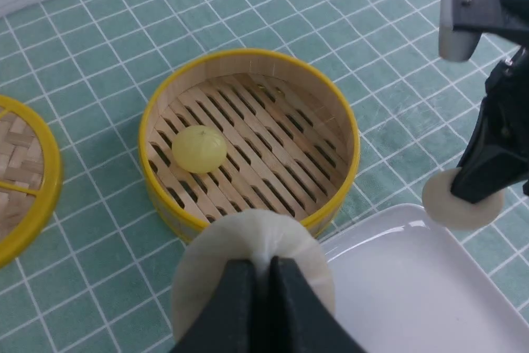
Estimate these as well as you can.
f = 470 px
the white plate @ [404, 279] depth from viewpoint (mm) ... 476
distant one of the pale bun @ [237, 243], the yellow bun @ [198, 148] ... yellow bun
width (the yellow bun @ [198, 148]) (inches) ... 2.3
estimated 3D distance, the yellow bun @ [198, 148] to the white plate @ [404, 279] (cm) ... 24.4
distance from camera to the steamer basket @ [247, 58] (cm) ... 53.7
